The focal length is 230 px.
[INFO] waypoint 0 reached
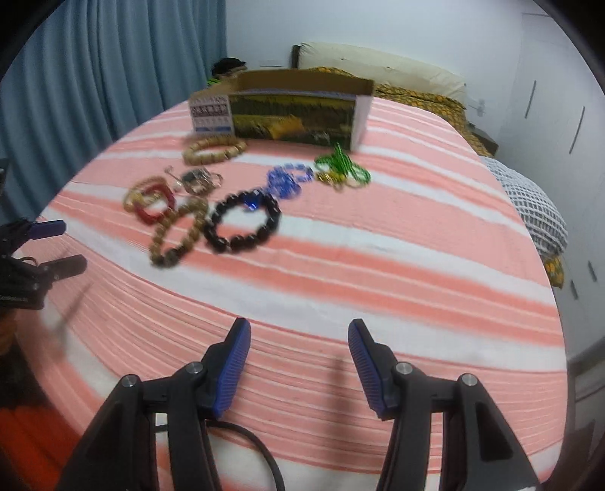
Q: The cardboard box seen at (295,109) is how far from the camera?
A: 26.7cm
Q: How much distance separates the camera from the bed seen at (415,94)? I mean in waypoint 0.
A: 149.2cm
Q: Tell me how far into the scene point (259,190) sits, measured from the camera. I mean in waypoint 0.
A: 22.1cm
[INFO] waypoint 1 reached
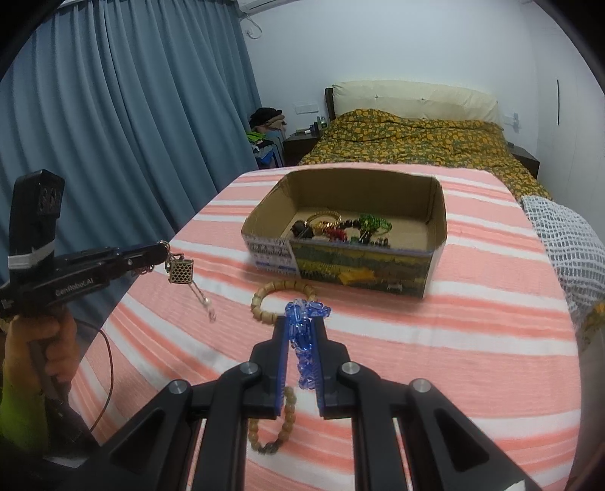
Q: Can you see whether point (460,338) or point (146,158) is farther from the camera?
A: point (146,158)
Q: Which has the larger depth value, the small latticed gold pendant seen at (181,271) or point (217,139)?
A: point (217,139)
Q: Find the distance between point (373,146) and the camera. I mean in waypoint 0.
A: 31.6cm
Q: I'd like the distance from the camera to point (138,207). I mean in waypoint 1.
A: 116.5cm
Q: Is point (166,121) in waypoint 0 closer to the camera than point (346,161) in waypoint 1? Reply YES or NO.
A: YES
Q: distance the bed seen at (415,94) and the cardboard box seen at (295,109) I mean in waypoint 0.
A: 209.7cm
